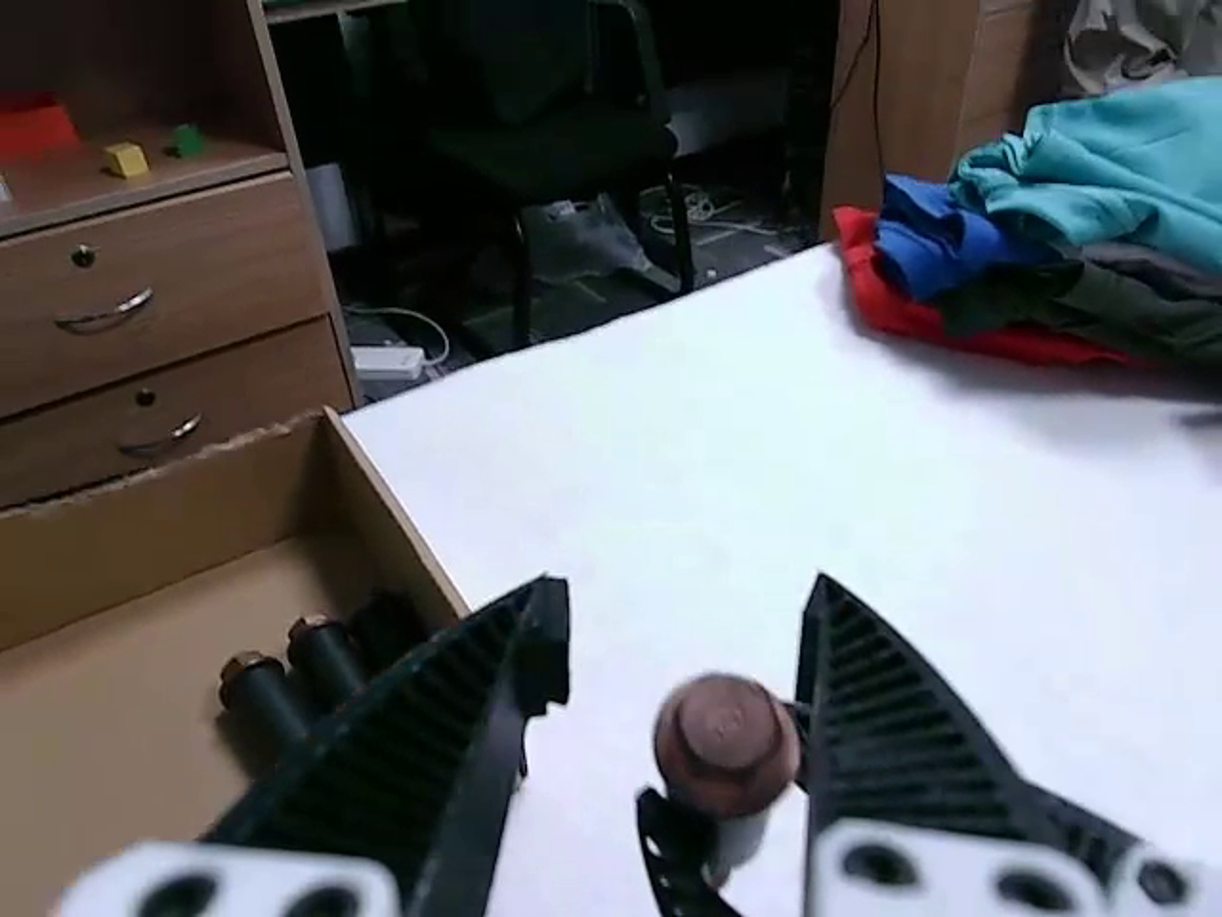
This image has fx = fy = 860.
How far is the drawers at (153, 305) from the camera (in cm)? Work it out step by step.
True span: about 19.2 cm
Opposite edges: (125, 210), (170, 362)
Span in the image = sqrt((170 - 125)^2 + (362 - 210)^2) = 159 px
Depth = focal length * true span / span in the image = 860 * 19.2 / 159 = 103.8 cm
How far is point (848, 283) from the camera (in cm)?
51.8
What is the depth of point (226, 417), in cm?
116.7
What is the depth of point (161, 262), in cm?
101.3
